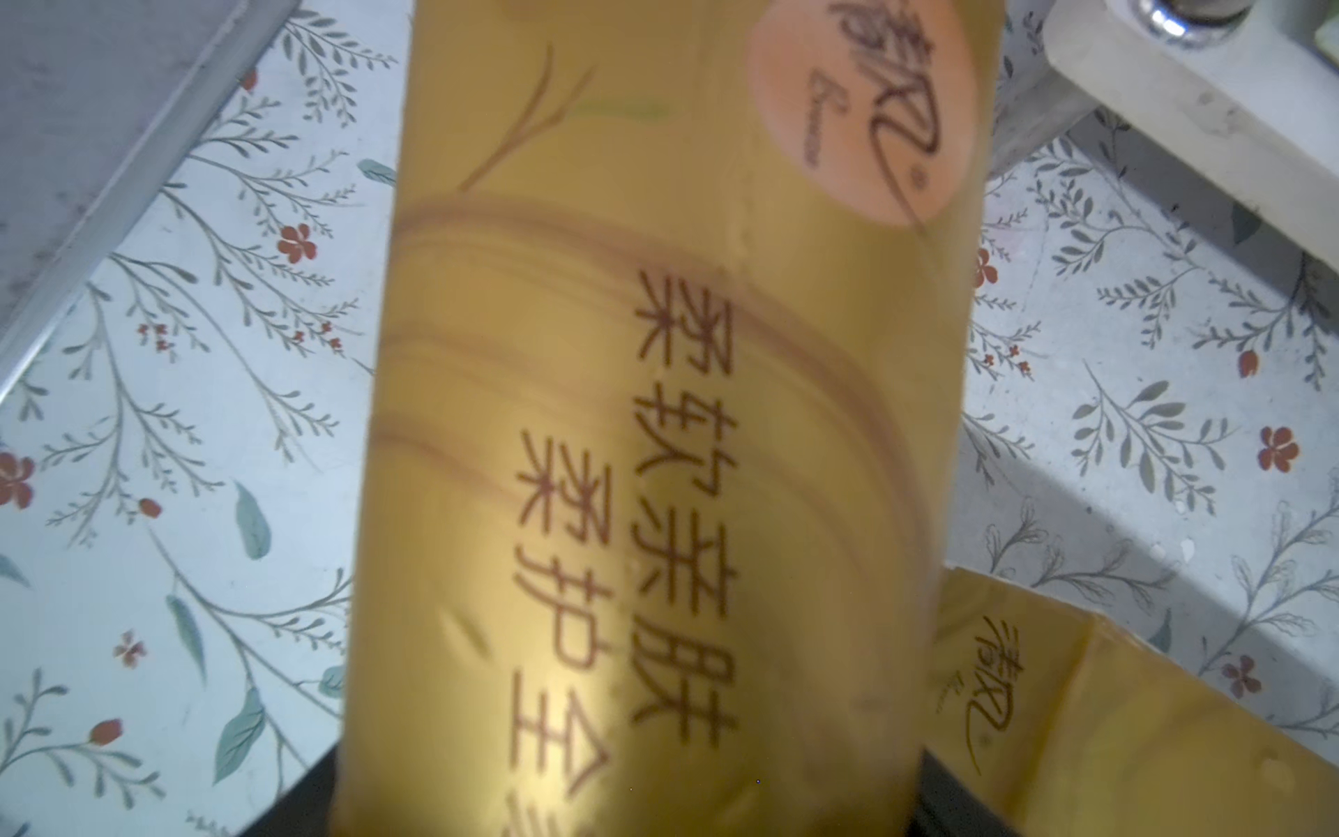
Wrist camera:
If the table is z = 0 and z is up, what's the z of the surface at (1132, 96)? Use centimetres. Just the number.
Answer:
5.5
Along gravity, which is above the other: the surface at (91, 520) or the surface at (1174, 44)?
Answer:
surface at (1174, 44)
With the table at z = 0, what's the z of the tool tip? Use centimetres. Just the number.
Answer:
6.9
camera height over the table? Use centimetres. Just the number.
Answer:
16.8
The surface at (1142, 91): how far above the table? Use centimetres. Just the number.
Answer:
5.7
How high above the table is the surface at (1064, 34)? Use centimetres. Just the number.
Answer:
5.6
